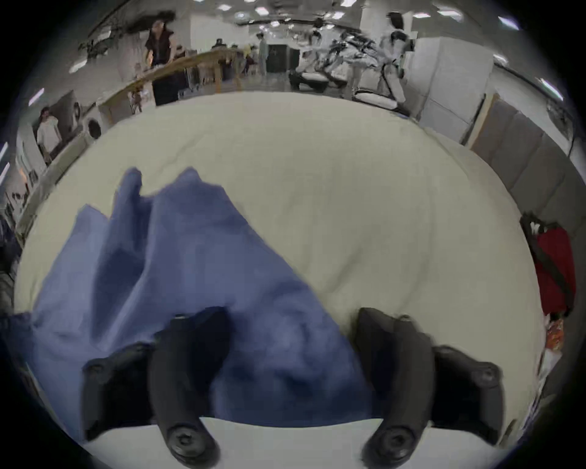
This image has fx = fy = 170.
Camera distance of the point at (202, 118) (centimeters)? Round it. 32 centimeters
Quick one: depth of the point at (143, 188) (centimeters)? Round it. 17 centimeters
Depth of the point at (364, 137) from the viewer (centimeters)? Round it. 26 centimeters
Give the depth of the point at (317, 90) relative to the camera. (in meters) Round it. 2.36 meters
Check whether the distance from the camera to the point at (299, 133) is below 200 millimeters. nope
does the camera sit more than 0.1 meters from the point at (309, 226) yep
